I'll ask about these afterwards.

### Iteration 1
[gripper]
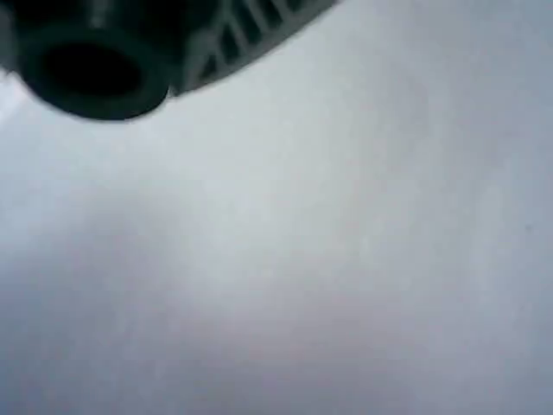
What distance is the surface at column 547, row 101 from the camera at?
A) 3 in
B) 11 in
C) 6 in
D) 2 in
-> C) 6 in
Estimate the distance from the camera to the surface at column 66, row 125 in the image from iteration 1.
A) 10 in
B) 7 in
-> B) 7 in

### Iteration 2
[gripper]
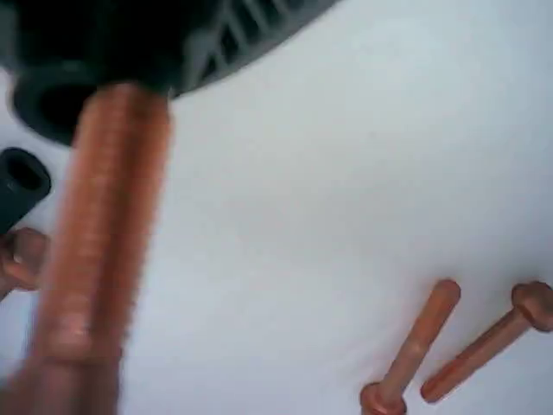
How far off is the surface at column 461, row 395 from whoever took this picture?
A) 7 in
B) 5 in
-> A) 7 in
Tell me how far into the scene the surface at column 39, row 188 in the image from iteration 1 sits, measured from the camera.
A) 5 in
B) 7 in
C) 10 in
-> B) 7 in

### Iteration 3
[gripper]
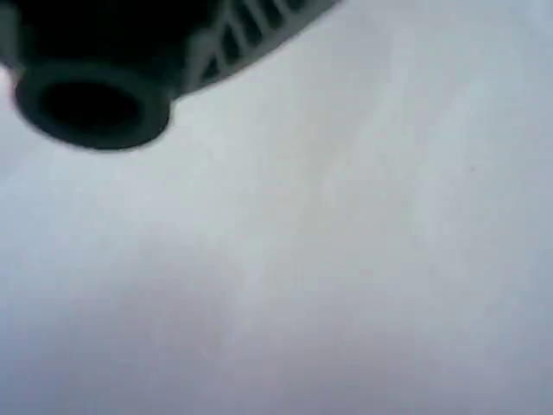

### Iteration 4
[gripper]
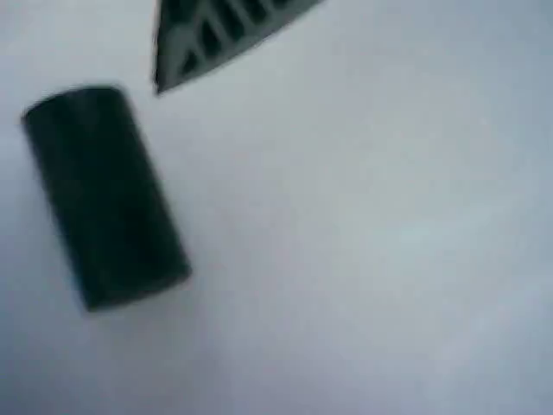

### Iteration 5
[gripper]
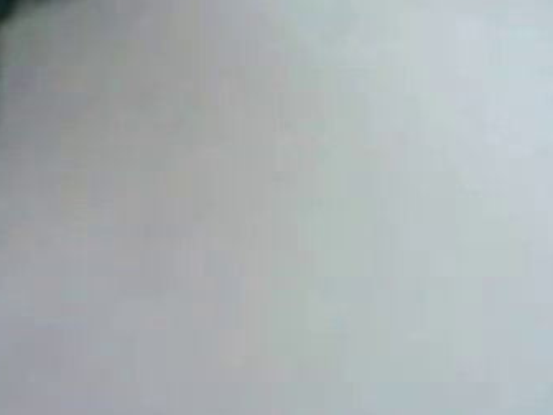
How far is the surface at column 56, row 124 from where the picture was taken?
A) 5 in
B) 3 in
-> A) 5 in
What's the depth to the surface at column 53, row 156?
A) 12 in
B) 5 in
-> B) 5 in

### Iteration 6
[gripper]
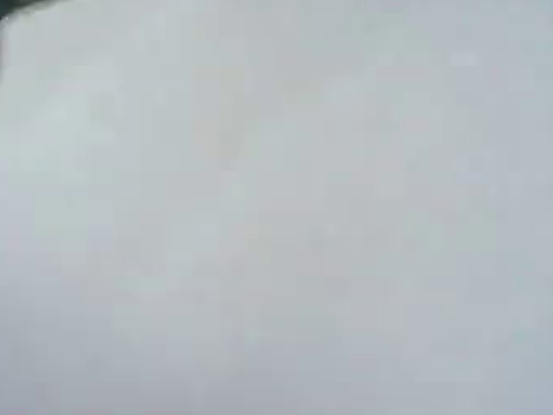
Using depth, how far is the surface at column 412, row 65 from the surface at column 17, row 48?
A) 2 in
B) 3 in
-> B) 3 in
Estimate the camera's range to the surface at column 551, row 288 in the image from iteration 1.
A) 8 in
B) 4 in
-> A) 8 in
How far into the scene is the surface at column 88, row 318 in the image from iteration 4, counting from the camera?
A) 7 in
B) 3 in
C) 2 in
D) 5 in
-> A) 7 in
